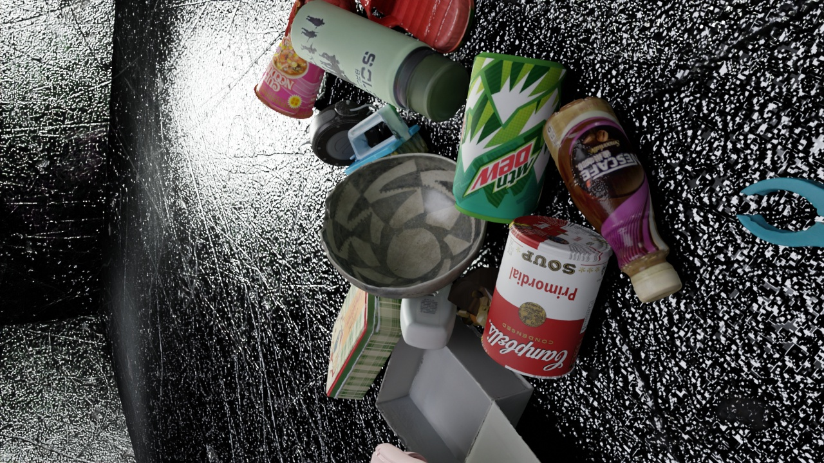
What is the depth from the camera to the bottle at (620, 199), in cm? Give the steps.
Edges: (567, 103), (664, 298)
Physical size across the line of sight ≈ 17.2 cm
Apparent size = √((664 − 567)² + (298 − 103)²) = 218 px
Focal length ≈ 590 px
Distance = focal length × physical size / apparent size = 590 × 17.2 / 218 = 46.6 cm
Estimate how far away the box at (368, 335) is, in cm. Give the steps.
Edges: (377, 296), (345, 399)
Physical size across the line of sight ≈ 13.7 cm
Apparent size = √((377 − 345)² + (399 − 296)²) = 108 px
Distance = focal length × physical size / apparent size = 590 × 13.7 / 108 = 74.8 cm
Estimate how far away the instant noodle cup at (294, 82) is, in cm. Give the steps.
Edges: (288, 37), (256, 96)
Physical size across the line of sight ≈ 10.0 cm
Apparent size = √((288 − 256)² + (96 − 37)²) = 67 px
Distance = focal length × physical size / apparent size = 590 × 10.0 / 67 = 88.1 cm
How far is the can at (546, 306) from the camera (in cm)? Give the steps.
Edges: (569, 221), (518, 373)
Physical size across the line of sight ≈ 14.0 cm
Apparent size = √((569 − 518)² + (373 − 221)²) = 160 px
Distance = focal length × physical size / apparent size = 590 × 14.0 / 160 = 51.6 cm
